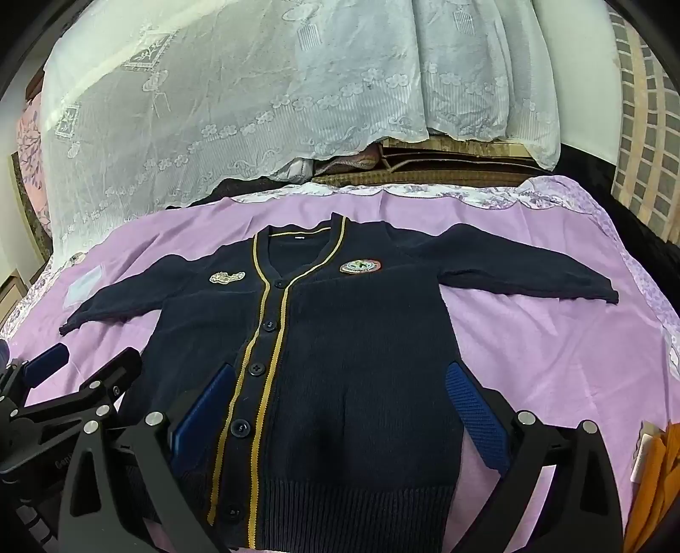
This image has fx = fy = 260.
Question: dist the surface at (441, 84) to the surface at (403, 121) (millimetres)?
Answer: 140 mm

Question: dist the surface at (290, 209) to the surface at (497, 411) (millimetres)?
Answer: 451 mm

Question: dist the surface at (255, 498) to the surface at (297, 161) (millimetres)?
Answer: 660 mm

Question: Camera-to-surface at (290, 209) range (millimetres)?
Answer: 455 mm

